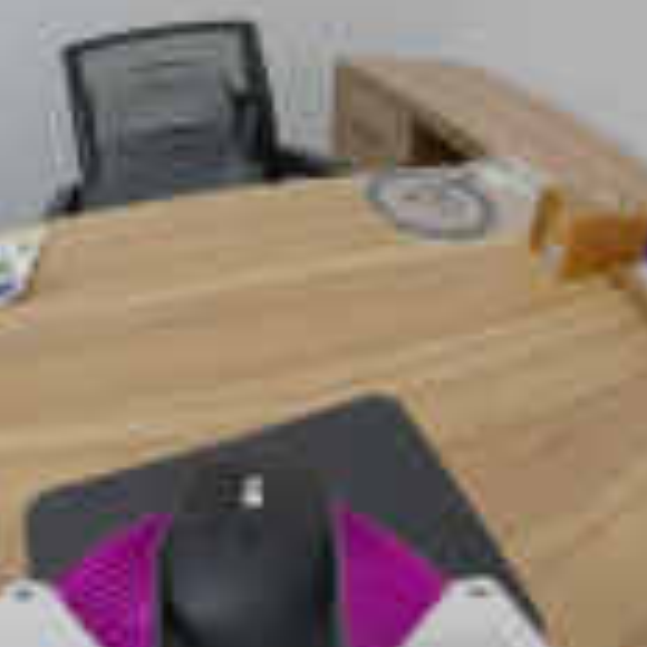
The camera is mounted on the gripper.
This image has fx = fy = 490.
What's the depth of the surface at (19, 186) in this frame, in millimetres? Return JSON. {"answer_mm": 1397}
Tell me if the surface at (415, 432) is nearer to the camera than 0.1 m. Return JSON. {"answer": false}
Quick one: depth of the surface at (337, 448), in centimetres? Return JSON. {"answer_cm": 29.9}
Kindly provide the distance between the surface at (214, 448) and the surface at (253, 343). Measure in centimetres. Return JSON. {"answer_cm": 10.1}
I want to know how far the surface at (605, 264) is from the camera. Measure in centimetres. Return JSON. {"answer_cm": 47.7}
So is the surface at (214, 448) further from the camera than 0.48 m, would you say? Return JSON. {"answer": false}
